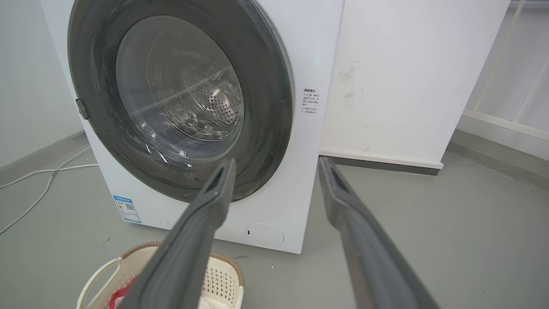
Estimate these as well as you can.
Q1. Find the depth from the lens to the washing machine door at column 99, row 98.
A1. Approx. 469 millimeters

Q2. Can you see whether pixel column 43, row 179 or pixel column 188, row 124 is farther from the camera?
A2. Pixel column 43, row 179

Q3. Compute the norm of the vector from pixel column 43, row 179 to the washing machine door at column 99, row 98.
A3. Approx. 869 millimeters

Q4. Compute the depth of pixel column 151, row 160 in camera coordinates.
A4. Approx. 515 millimeters

